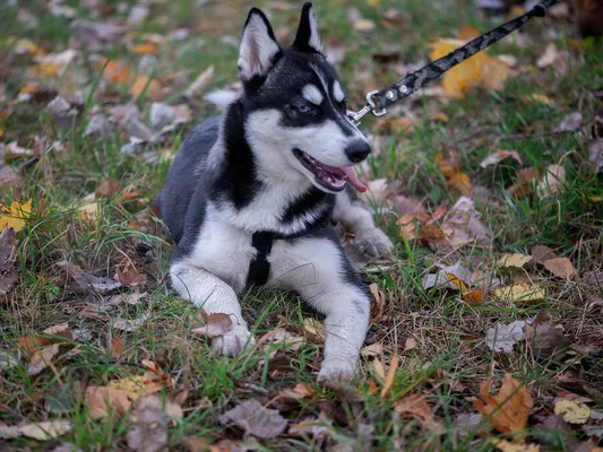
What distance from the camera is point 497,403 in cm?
246

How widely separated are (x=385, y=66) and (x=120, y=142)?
249cm

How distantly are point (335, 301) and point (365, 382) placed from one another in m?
0.54

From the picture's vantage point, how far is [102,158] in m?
4.41

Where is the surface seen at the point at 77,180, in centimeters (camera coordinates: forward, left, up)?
(417, 143, 29)

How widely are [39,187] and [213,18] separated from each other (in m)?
4.12

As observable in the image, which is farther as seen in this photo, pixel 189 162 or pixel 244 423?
pixel 189 162

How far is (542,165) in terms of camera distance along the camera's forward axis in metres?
4.10

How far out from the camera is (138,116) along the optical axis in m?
4.94

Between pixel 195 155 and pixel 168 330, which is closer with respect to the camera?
pixel 168 330

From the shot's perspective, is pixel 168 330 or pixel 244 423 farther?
pixel 168 330

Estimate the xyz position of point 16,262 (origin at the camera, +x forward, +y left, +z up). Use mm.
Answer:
(3211, 1408, -182)

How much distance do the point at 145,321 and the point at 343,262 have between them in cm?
99

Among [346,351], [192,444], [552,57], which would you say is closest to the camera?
[192,444]

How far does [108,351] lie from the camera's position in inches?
105

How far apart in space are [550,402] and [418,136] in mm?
2432

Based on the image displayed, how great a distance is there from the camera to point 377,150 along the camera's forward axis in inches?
184

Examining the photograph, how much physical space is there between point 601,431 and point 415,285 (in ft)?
3.58

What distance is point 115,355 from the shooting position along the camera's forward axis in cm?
267

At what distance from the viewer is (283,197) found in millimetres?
3173

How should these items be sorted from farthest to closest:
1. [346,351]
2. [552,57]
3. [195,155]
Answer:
[552,57] → [195,155] → [346,351]

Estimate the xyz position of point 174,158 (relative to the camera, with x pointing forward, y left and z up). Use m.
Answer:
(4.09, 0.79, 0.42)

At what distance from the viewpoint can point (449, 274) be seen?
3.26 meters
